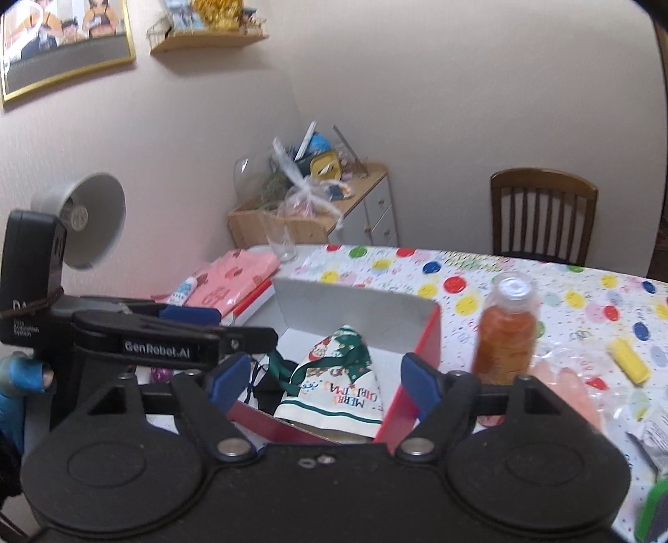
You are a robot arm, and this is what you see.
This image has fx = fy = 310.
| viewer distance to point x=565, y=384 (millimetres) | 234 |
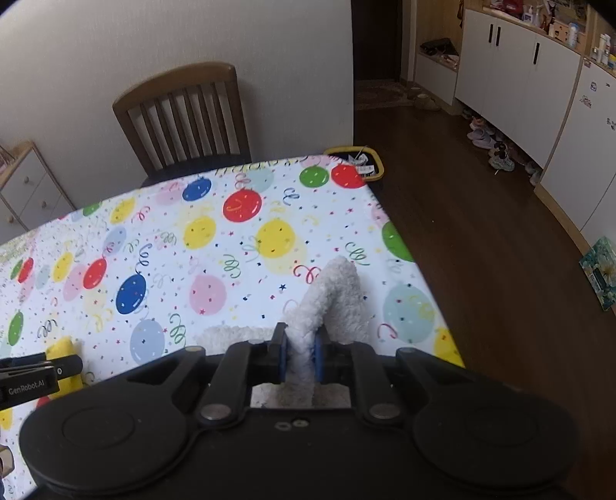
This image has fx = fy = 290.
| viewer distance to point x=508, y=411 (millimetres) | 48 |
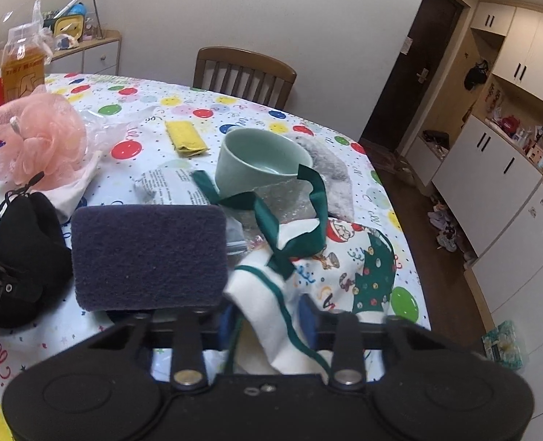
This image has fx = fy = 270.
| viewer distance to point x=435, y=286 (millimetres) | 1457 |
